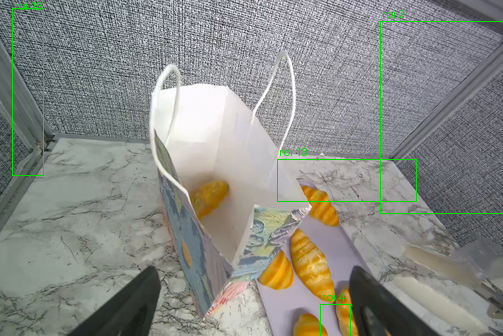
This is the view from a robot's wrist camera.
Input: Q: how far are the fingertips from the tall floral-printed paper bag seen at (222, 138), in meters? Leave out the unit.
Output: 0.272
